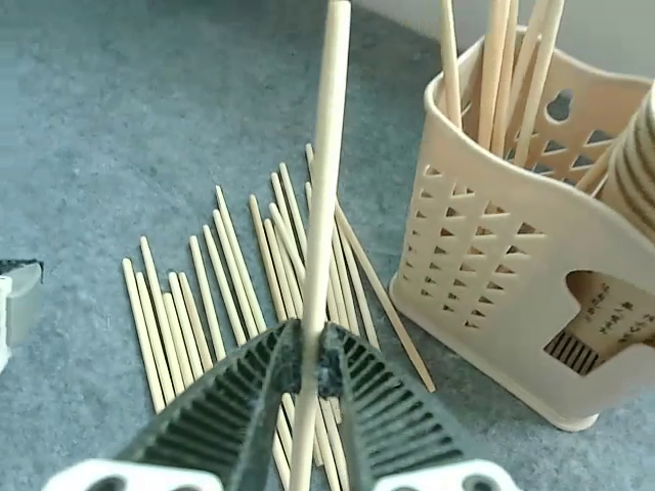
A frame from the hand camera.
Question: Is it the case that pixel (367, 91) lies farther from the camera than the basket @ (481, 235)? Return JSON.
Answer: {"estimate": true}

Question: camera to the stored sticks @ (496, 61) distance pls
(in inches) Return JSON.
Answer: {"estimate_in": 7.9}

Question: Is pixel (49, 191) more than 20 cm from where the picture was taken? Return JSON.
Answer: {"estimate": true}

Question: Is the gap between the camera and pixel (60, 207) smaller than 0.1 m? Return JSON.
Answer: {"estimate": false}

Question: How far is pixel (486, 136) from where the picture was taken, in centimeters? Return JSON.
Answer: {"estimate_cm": 22.2}

